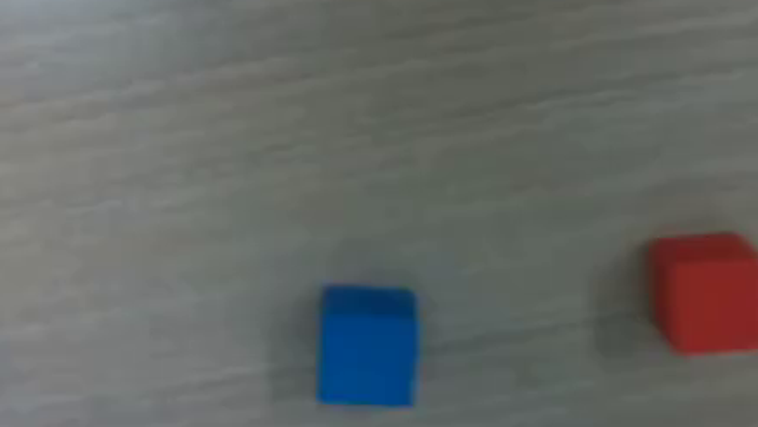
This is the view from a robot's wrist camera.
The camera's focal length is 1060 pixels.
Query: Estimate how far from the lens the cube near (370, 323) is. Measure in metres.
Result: 0.275 m
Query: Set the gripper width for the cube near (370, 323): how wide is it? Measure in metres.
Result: 0.025 m
